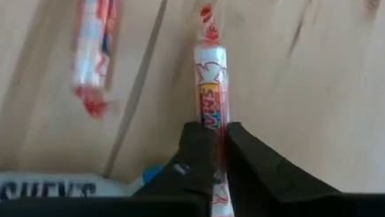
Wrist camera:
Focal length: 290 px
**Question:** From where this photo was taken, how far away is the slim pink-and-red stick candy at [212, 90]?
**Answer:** about 4.0 inches

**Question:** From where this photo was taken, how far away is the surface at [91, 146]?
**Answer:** about 4.2 inches

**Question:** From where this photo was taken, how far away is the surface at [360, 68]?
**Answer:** about 4.4 inches

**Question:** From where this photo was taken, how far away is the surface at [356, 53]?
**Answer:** about 4.4 inches

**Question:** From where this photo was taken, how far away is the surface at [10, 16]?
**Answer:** about 3.9 inches

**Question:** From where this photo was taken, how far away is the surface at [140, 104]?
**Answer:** about 4.2 inches

